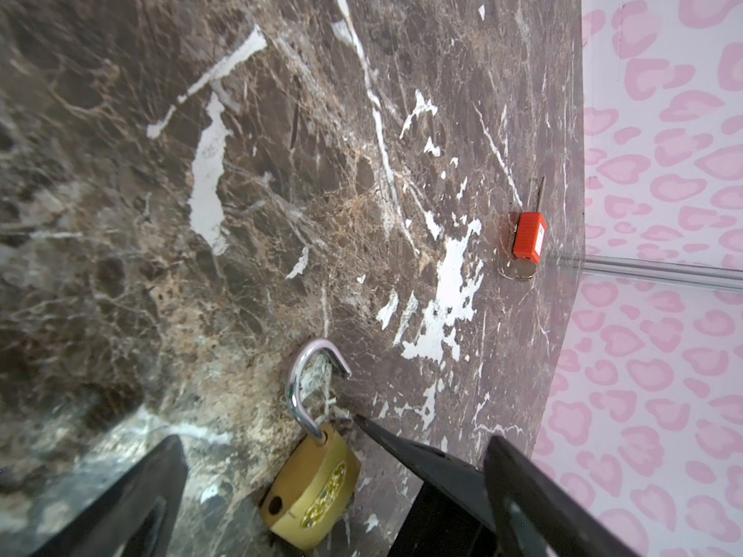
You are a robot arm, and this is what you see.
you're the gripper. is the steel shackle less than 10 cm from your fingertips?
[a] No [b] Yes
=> b
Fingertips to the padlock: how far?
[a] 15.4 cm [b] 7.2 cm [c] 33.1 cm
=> b
